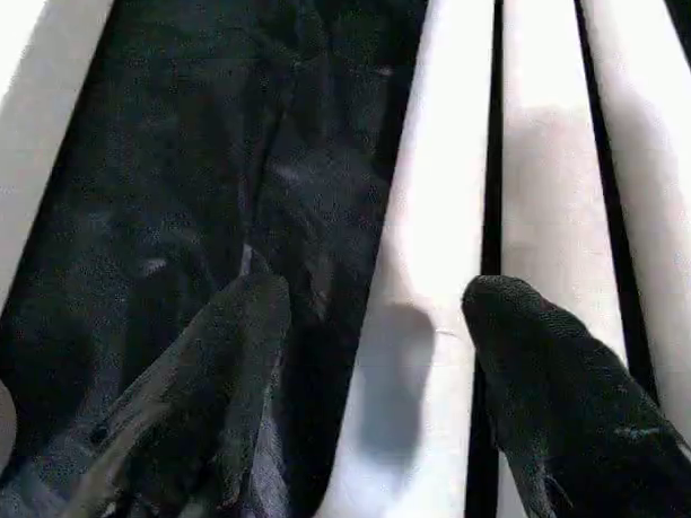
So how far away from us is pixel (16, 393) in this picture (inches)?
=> 6.3 in
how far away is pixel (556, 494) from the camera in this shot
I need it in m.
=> 0.064 m
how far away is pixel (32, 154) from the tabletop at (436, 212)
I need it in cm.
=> 15.6 cm
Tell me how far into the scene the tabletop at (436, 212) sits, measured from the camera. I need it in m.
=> 0.164 m
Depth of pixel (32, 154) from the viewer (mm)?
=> 171 mm
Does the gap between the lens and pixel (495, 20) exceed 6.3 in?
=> Yes
